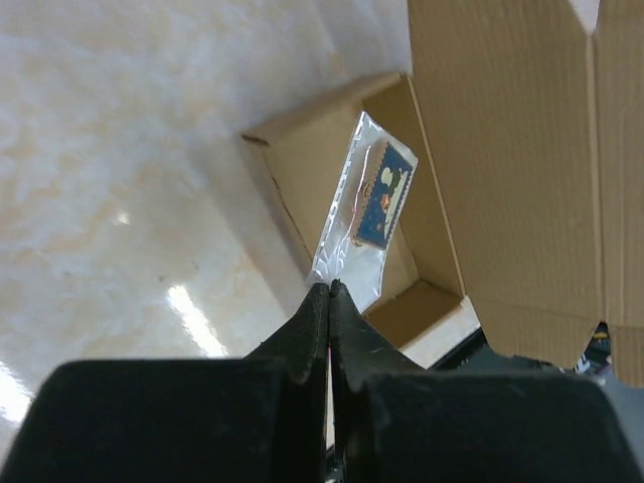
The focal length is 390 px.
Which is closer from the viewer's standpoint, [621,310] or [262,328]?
[621,310]

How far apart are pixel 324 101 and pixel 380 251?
16.1 centimetres

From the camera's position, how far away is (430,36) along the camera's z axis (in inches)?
7.68

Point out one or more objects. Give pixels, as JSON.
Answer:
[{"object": "clear plastic packet", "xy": [367, 206]}]

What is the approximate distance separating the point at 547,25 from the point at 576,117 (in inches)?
1.71

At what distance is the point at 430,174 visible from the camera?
0.25m

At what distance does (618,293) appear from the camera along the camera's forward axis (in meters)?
0.22

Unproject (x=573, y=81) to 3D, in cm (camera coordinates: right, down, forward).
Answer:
(10.9, -7.1, 17.2)

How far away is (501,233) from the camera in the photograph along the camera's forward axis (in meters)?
0.24

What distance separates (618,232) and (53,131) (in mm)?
320

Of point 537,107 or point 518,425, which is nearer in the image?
point 518,425

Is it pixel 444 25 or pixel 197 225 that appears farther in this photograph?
pixel 197 225

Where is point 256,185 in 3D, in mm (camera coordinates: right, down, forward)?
(-51, -41, 284)

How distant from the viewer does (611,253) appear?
20.8 cm

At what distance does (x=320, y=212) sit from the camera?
0.31 metres

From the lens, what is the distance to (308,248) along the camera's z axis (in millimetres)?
305

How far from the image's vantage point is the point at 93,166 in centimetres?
24.1

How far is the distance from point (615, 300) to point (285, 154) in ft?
0.75
